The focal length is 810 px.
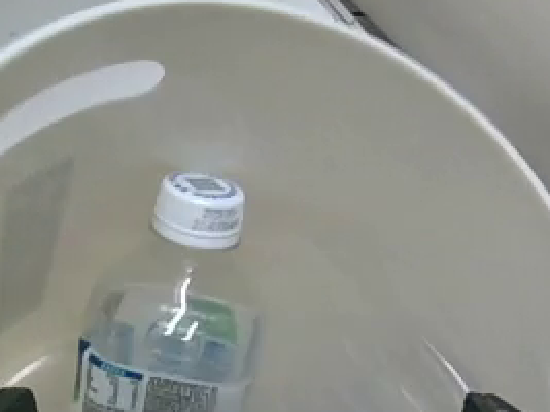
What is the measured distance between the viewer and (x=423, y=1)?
618 mm

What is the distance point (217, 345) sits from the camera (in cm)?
29.4

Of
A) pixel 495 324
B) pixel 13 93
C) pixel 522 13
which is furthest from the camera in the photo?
pixel 522 13

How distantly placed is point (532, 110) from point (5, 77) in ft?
1.588

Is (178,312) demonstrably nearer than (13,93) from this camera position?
No

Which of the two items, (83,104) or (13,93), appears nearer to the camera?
(13,93)

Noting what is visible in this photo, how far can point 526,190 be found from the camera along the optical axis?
0.241 m

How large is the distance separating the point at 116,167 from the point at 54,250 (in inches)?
1.64

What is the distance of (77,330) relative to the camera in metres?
0.311

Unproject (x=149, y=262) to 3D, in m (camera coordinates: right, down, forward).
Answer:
(-0.046, 0.021, 0.300)

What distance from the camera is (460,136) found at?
0.810 feet

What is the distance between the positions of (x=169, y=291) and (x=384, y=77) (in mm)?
112

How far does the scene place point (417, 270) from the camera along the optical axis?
0.278 meters

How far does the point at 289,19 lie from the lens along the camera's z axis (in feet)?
0.760

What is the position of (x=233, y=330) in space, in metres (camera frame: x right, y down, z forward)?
(-0.015, 0.047, 0.300)

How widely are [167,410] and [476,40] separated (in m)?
0.423

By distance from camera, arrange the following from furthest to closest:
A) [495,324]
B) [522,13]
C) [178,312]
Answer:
[522,13] → [178,312] → [495,324]

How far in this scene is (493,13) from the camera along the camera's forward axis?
58.7 cm

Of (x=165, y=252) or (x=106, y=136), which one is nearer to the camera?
(x=106, y=136)

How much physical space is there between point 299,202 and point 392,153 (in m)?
0.041

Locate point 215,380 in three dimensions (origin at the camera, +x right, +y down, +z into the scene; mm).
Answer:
(-21, 62, 285)

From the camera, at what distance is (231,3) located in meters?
0.225

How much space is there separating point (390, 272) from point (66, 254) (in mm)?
117
